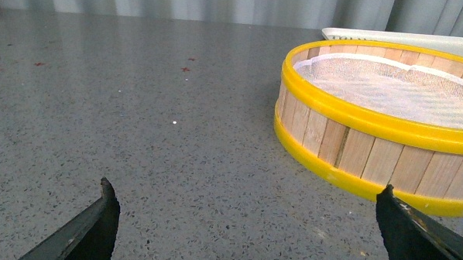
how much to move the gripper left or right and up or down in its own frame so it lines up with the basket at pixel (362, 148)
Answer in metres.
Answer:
Right 0.095m; down 0.047m
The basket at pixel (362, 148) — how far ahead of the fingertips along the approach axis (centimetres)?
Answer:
10.9cm
